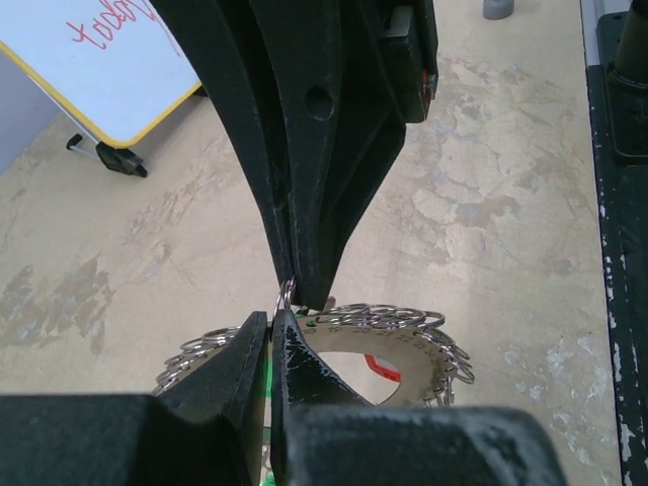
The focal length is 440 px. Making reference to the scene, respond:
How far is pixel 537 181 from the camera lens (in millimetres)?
352

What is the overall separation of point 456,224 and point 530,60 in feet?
0.722

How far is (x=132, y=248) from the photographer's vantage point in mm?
417

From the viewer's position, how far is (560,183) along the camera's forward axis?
0.346 meters

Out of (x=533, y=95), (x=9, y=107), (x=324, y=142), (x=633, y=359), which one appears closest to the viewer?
(x=324, y=142)

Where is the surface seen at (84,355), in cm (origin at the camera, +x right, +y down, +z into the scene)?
(-20.2, 9.5, 35.1)

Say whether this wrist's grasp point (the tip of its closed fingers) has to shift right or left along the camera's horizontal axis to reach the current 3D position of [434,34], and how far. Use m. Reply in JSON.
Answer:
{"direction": "right", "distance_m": 0.055}

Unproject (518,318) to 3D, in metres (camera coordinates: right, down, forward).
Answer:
(0.126, 0.049, 0.289)

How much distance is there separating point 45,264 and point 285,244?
1.311 feet

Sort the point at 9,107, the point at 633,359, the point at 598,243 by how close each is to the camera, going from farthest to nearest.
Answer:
the point at 9,107, the point at 598,243, the point at 633,359

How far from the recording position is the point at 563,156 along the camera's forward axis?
14.25 inches

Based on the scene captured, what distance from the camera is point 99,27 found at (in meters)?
0.466

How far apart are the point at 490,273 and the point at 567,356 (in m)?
0.071

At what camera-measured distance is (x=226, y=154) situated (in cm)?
47.3

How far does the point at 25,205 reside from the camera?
1.681 feet

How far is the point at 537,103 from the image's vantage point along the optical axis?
0.406 metres

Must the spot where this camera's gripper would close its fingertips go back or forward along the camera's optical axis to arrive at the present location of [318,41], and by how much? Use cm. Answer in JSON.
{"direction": "back", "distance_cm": 4.4}

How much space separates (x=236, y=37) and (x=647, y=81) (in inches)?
14.93

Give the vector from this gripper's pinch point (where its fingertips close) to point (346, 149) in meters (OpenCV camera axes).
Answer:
(0.025, -0.058, 0.002)

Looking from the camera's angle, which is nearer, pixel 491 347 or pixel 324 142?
pixel 324 142

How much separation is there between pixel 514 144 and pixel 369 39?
303mm

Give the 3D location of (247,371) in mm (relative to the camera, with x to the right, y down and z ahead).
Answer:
(-16, 27, 90)

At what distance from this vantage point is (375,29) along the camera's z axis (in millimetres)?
120

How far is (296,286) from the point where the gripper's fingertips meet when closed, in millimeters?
16

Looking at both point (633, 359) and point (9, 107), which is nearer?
point (633, 359)

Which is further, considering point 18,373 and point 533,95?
point 533,95

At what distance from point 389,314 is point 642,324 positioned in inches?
7.74
